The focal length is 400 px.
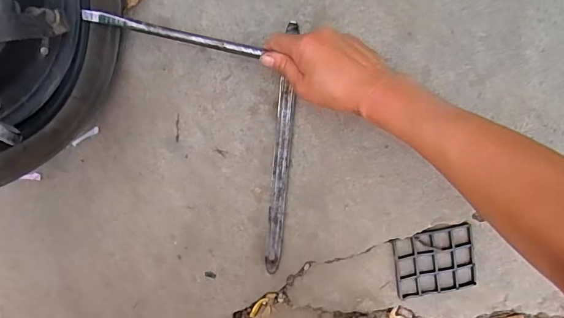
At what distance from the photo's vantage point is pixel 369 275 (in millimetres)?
496

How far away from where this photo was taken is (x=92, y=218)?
0.493 metres

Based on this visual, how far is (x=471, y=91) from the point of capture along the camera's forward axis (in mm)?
439

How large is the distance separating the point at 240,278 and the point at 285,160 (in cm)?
16.0

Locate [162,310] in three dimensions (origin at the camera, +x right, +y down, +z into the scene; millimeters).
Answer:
(-151, 192, 502)

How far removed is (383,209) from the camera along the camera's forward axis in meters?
0.466

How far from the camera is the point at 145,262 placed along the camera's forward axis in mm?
495

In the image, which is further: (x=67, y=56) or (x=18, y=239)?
(x=18, y=239)

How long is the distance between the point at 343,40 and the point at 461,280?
332mm

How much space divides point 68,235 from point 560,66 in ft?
1.985

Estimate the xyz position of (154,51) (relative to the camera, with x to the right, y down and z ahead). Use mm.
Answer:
(-146, -123, 454)

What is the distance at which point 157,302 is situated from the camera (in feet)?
1.641

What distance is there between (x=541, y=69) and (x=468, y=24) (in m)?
0.094

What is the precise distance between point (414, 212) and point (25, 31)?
425 millimetres

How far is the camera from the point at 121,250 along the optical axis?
1.627 feet

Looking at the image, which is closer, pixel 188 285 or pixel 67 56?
pixel 67 56

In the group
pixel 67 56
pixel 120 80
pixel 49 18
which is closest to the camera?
pixel 49 18

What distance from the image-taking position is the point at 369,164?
0.460m

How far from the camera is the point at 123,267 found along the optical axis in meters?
0.498

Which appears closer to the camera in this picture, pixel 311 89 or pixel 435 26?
pixel 311 89

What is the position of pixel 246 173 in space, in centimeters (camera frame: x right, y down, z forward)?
(-4.3, 1.7, 47.1)

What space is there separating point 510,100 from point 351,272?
27.0cm

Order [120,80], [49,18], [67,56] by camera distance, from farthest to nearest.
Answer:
1. [120,80]
2. [67,56]
3. [49,18]
